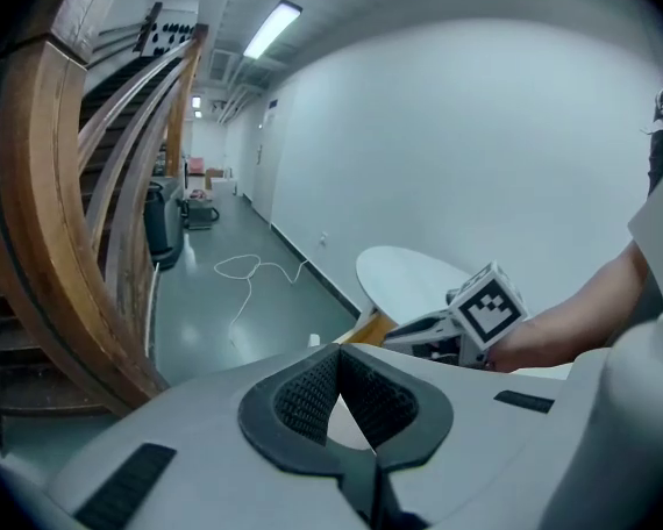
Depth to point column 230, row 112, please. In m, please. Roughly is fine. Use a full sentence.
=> The estimated depth of point column 230, row 112 from the camera is 3.56 m.
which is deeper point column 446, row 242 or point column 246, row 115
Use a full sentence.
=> Between point column 446, row 242 and point column 246, row 115, the object deeper in the scene is point column 246, row 115.
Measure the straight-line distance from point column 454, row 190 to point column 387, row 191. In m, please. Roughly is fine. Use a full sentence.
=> Going straight from point column 454, row 190 to point column 387, row 191 covers 0.39 m.
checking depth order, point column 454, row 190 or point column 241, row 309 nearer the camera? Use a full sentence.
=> Between point column 454, row 190 and point column 241, row 309, the one closer to the camera is point column 454, row 190.
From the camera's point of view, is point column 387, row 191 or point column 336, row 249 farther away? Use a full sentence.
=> Of point column 336, row 249 and point column 387, row 191, the more remote from the camera is point column 336, row 249.
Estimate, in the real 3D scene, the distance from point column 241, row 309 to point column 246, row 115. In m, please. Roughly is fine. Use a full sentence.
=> Point column 241, row 309 and point column 246, row 115 are 4.70 m apart.
